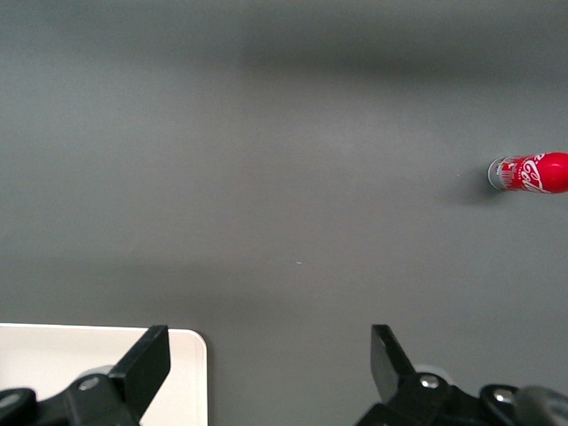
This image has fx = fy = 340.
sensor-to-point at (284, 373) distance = 56.7 centimeters
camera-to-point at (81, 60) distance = 51.9 centimeters
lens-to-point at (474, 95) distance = 51.6 centimeters
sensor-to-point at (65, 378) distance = 57.0 centimeters
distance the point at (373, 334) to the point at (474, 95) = 50.9 centimeters
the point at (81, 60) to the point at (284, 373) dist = 59.1 centimeters
